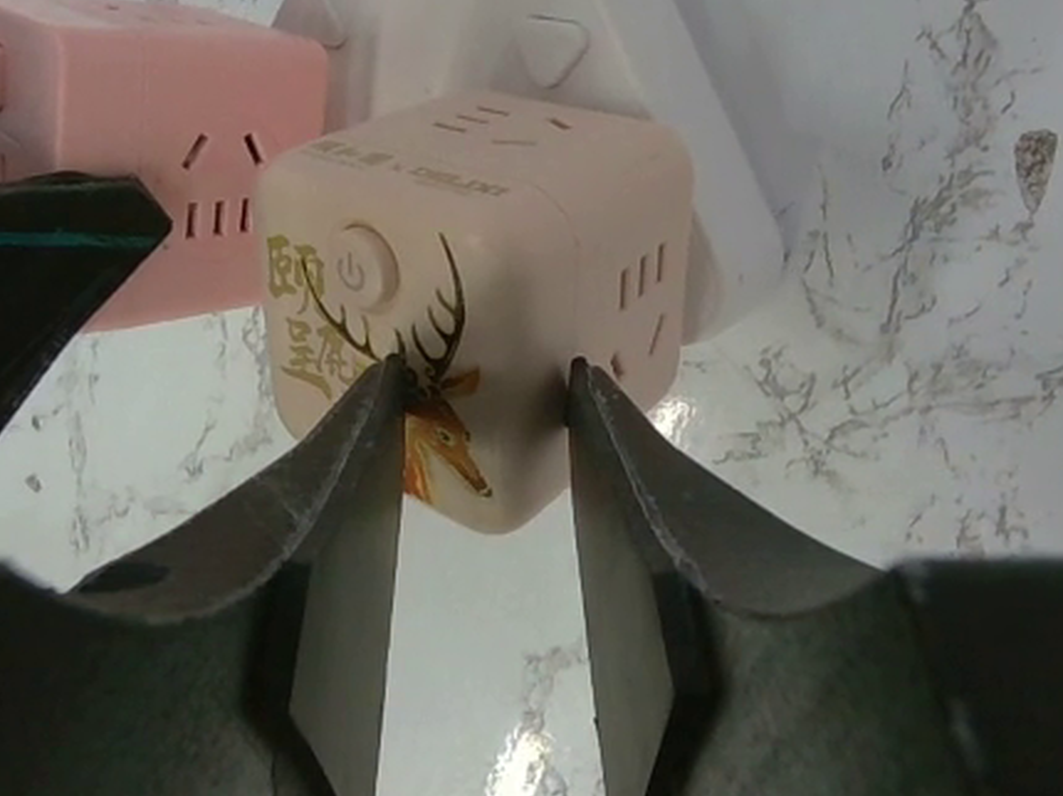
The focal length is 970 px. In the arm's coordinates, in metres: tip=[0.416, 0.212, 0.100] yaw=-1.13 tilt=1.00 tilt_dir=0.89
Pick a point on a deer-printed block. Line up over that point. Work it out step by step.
Deer-printed block: at (485, 238)
Where the gripper would land: (487, 389)
Gap right in the image ≈ 0.009 m
Gap up in the image ≈ 0.023 m
Image right, in the arm's axes = (cos(yaw), sin(yaw)) = (cos(-1.13), sin(-1.13)) = (0.427, -0.904)
Image up, in the arm's axes = (-sin(yaw), cos(yaw)) = (0.904, 0.427)
Move = gap right * image right + gap up * image up = 0.009 * (0.427, -0.904) + 0.023 * (0.904, 0.427) = (0.025, 0.002) m
New position = tip + move = (0.416, 0.212) + (0.025, 0.002) = (0.441, 0.214) m
Distance to move = sqrt(0.025^2 + 0.002^2) = 0.025 m
Lined up already (within 0.02 m)? 0.025 >= 0.02, so no
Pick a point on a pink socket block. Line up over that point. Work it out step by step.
Pink socket block: at (176, 97)
Where the gripper would land: (487, 389)
Gap right in the image ≈ -0.068 m
Gap up in the image ≈ 0.051 m
Image right, in the arm's axes = (cos(yaw), sin(yaw)) = (cos(-1.13), sin(-1.13)) = (0.427, -0.904)
Image up, in the arm's axes = (-sin(yaw), cos(yaw)) = (0.904, 0.427)
Move = gap right * image right + gap up * image up = -0.068 * (0.427, -0.904) + 0.051 * (0.904, 0.427) = (0.017, 0.083) m
New position = tip + move = (0.416, 0.212) + (0.017, 0.083) = (0.433, 0.295) m
Distance to move = sqrt(0.017^2 + 0.083^2) = 0.085 m
Lined up already (within 0.02 m)? 0.085 >= 0.02, so no
